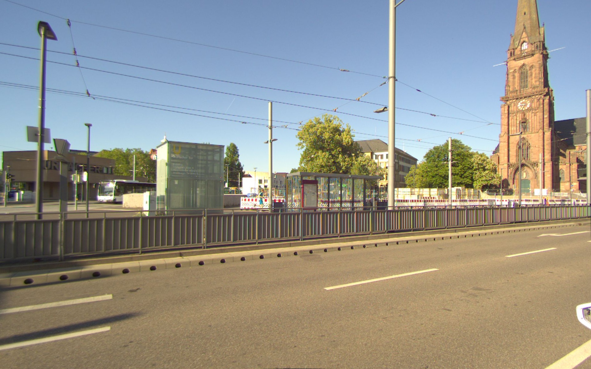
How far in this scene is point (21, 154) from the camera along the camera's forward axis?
47.8m

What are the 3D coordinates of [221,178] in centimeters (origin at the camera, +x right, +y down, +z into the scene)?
(-482, -52, 1910)

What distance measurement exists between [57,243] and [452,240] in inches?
449

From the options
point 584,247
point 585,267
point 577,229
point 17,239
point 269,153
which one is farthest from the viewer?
point 269,153

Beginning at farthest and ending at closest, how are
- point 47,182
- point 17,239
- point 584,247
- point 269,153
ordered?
point 47,182 → point 269,153 → point 584,247 → point 17,239

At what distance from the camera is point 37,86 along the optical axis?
604 cm

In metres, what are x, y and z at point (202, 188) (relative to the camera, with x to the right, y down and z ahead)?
(-5.81, 0.10, 18.40)

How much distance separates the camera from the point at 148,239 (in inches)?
273

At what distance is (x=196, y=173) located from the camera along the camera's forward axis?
18.2 m

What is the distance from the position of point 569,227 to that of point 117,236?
19.6 m

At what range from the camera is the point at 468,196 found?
126ft

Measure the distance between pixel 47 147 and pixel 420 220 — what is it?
56.5 metres

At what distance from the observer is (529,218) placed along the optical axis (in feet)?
55.5

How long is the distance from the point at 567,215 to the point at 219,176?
22868 mm

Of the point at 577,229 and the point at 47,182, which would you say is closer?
the point at 577,229

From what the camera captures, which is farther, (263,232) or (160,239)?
(263,232)

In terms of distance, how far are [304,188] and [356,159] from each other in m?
56.6

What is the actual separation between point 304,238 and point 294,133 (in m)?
66.9

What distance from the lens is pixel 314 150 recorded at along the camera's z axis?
73.9 meters

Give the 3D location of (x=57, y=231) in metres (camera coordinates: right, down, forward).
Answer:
(-4.76, 0.84, 6.00)

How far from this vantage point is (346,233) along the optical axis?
1014 centimetres

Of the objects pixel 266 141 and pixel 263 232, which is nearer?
pixel 263 232

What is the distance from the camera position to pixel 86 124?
49.4 feet
